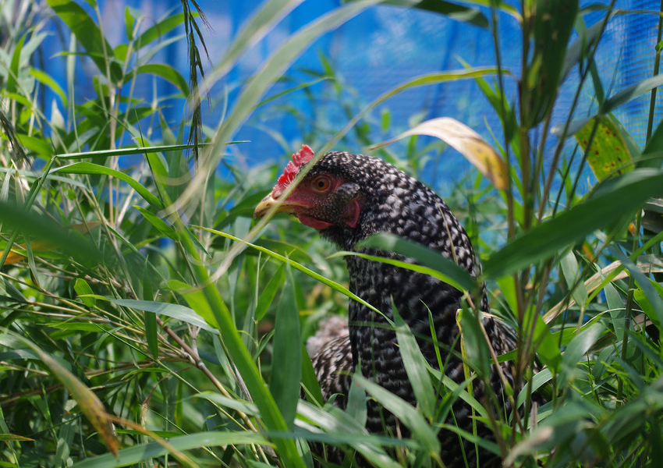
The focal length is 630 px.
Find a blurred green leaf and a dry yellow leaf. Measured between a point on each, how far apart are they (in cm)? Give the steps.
Blurred green leaf: pixel (286, 352), depth ≈ 34.0 cm
Dry yellow leaf: pixel (462, 145), depth ≈ 31.0 cm
Offset across the image ≈ 14.0 cm
Depth offset = 34.0 - 31.0 = 3.0 cm
Distance = √(offset across the image² + depth offset²) = √(14.0² + 3.0²) = 14.3 cm
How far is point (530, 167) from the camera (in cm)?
30.2
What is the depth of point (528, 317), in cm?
32.2
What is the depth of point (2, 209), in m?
0.256
